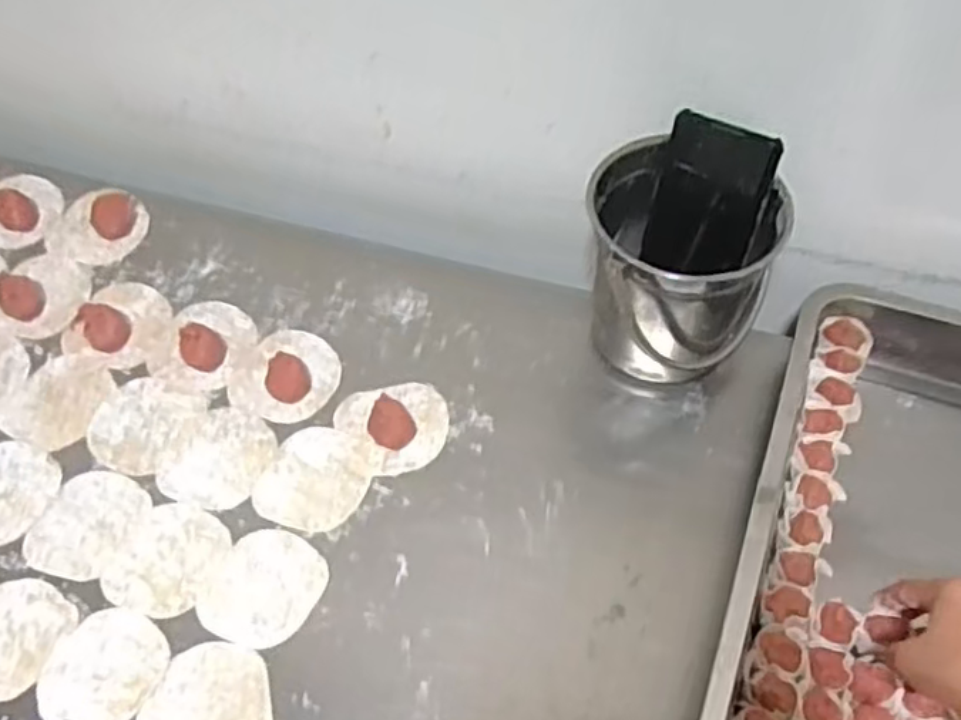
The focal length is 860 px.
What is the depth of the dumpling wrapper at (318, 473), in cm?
61.9
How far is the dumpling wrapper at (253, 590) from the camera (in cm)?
57.8
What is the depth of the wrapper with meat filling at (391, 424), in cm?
63.5
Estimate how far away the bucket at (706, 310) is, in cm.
63.5
